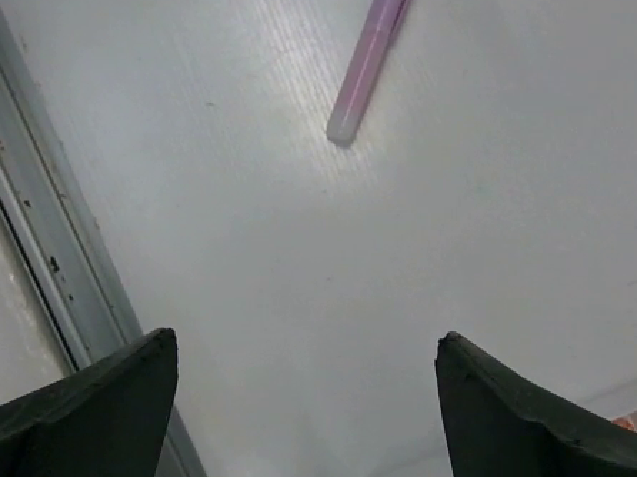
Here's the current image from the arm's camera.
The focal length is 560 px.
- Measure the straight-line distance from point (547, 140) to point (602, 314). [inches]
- 4.9 inches
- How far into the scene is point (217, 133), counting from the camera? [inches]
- 15.5 inches
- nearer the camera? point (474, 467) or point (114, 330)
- point (474, 467)
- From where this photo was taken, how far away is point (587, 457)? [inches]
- 2.6 inches
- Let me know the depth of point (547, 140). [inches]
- 14.9 inches
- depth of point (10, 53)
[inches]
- 15.9 inches
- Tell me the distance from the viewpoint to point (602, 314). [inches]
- 14.8 inches
